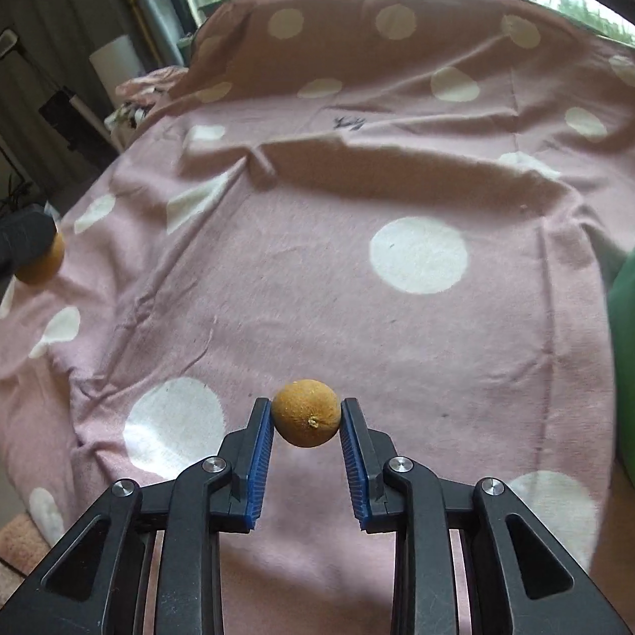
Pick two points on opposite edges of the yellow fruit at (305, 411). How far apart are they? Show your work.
True size ≈ 2.6 cm
Edges: (298, 380), (314, 446)
Apparent size = sqrt((314 - 298)^2 + (446 - 380)^2) = 68 px
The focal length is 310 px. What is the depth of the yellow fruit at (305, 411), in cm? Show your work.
Distance from the camera = focal length * true size / apparent size = 310 * 2.6 / 68 = 11.9 cm
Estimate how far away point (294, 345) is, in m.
0.179
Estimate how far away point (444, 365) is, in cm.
15.3
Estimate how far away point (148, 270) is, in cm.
20.3
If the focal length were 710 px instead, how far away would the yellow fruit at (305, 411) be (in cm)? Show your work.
Distance from the camera = focal length * true size / apparent size = 710 * 2.6 / 68 = 27.1 cm
